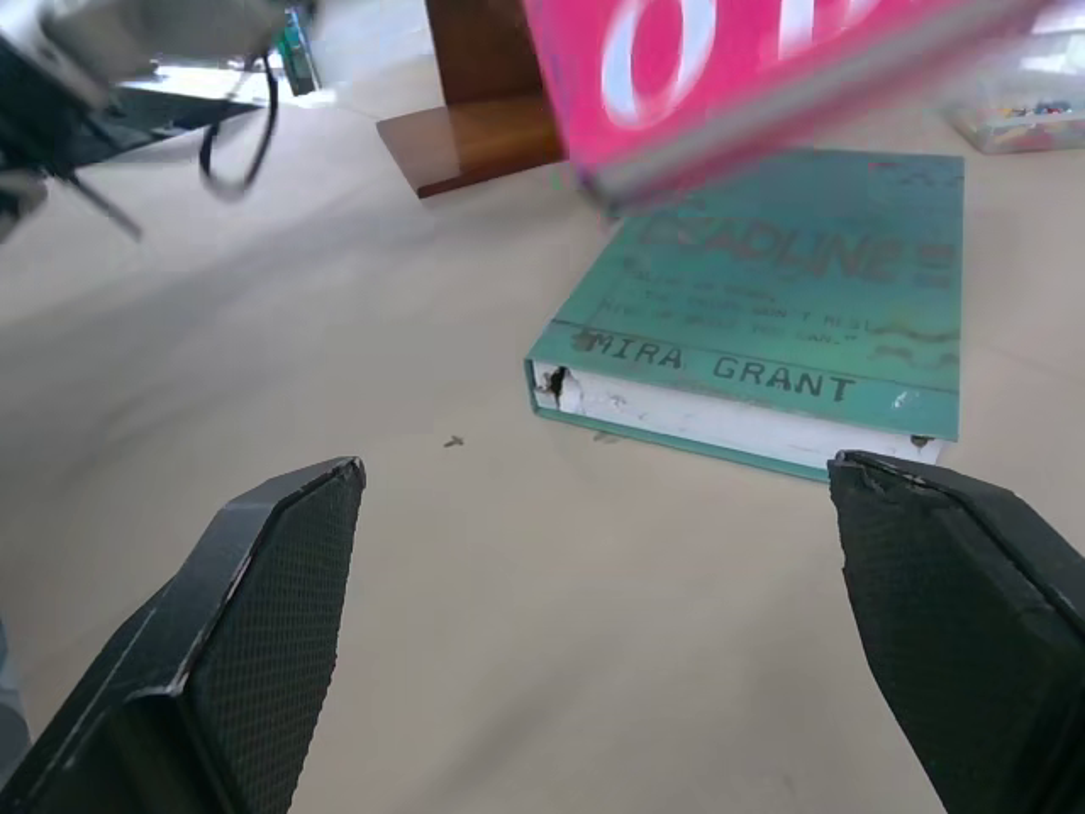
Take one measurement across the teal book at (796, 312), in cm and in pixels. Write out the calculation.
Physical size: about 16.7 cm
Edge pixels: (561, 307), (959, 317)
Apparent size = sqrt((959 - 561)^2 + (317 - 307)^2) = 398 px
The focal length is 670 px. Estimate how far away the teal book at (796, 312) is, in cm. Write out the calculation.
Distance = focal length * physical size / apparent size = 670 * 16.7 / 398 = 28.1 cm
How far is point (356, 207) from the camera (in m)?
0.49
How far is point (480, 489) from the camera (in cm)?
27.4
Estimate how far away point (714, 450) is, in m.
0.27
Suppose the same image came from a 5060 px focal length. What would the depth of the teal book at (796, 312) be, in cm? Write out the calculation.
Distance = focal length * physical size / apparent size = 5060 * 16.7 / 398 = 212.3 cm
